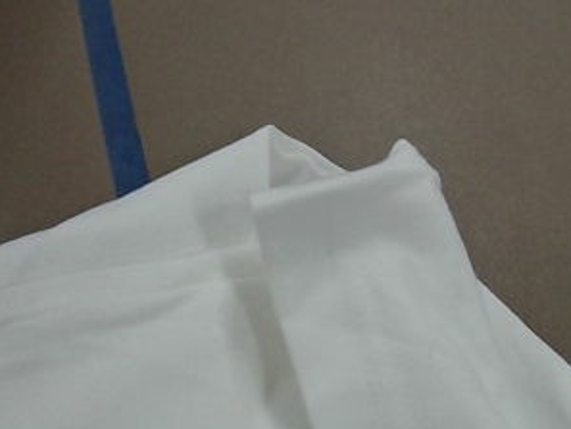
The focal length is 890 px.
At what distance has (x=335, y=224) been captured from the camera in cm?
25.7

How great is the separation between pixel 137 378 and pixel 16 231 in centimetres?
5.8

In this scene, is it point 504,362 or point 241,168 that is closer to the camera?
point 504,362

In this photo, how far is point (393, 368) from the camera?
0.773 ft

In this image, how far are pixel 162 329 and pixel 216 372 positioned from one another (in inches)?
0.75

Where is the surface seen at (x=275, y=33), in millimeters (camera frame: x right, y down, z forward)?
(-3, -60, 297)

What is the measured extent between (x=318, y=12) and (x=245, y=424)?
0.471ft

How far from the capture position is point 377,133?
0.276m

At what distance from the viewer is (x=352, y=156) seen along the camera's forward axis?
271 millimetres

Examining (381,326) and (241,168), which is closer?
(381,326)

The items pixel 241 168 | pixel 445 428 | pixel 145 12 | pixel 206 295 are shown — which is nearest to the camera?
pixel 445 428

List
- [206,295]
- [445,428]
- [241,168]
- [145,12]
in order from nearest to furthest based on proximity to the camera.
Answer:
[445,428] → [206,295] → [241,168] → [145,12]

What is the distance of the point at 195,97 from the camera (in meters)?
0.284

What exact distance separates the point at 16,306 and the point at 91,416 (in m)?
0.038

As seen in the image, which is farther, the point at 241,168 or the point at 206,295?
the point at 241,168

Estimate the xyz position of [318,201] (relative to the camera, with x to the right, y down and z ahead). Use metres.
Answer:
(0.010, -0.004, 0.263)

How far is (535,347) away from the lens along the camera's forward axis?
23.8 cm

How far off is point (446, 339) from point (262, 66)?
0.358 feet

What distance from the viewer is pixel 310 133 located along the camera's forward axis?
27.6 cm

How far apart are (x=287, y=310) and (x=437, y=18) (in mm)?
121

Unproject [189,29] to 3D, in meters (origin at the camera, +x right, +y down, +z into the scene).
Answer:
(-0.031, -0.060, 0.298)

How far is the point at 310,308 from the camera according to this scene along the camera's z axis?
245mm

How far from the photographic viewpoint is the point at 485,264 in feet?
0.827
